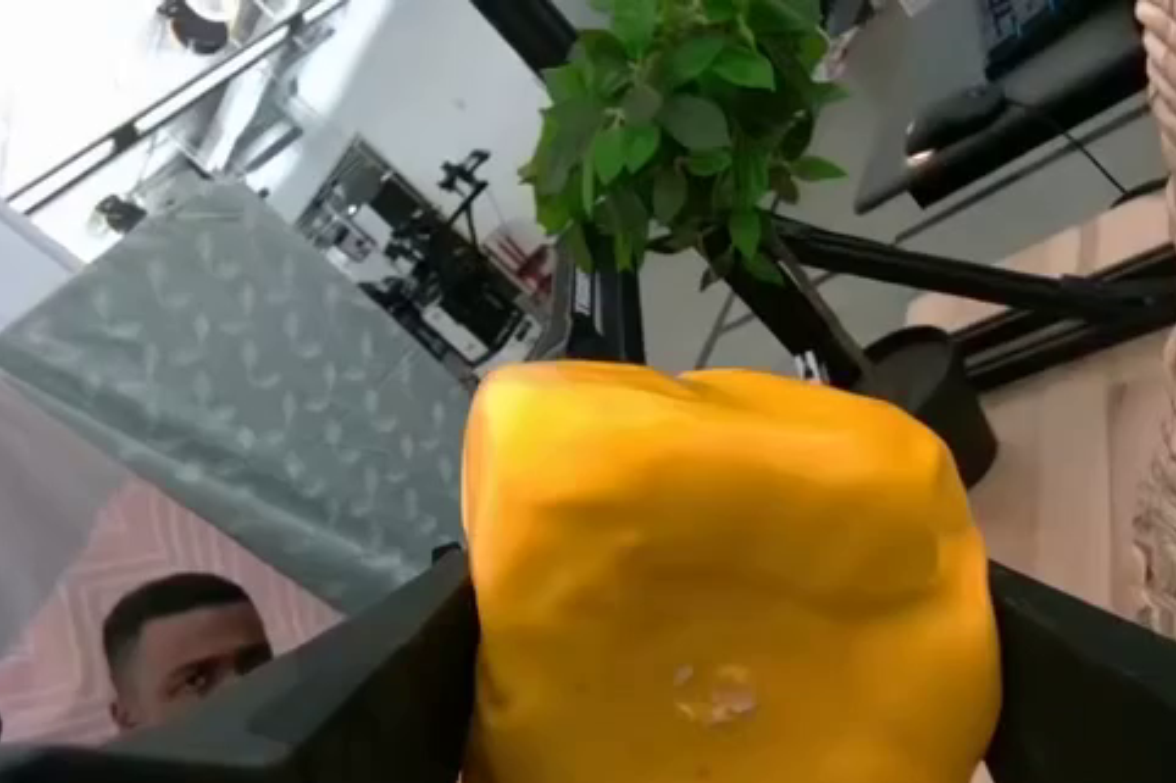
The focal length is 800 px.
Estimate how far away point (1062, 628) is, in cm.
8.1
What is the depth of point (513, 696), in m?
0.08
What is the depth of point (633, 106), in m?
0.44
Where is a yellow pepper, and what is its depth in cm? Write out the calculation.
Pixel: (738, 696)
Edges: (481, 620), (991, 620)
Size in the image = 991 − 481 = 510 px
Actual size ≈ 5.5 cm
Depth = focal length × actual size / size in the image = 800 × 5.5 / 510 = 8.6 cm
